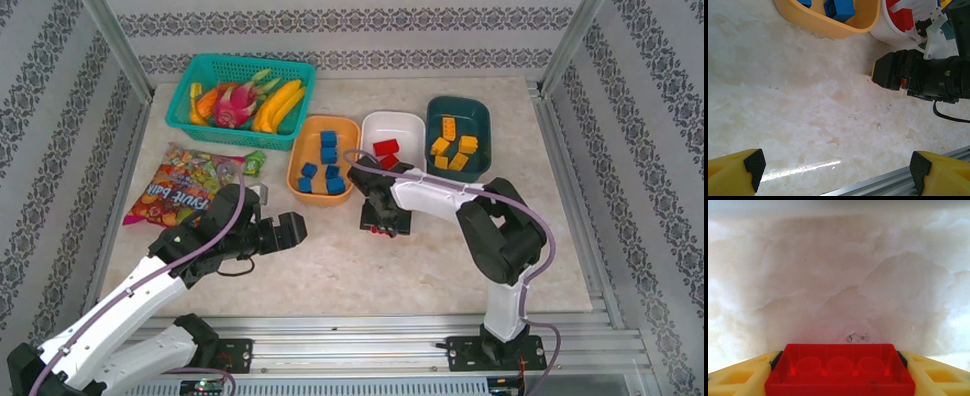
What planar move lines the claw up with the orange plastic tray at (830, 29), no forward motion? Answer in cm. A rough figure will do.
I'd say 1 centimetre left and 6 centimetres up.
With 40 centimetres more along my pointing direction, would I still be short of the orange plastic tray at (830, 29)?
no
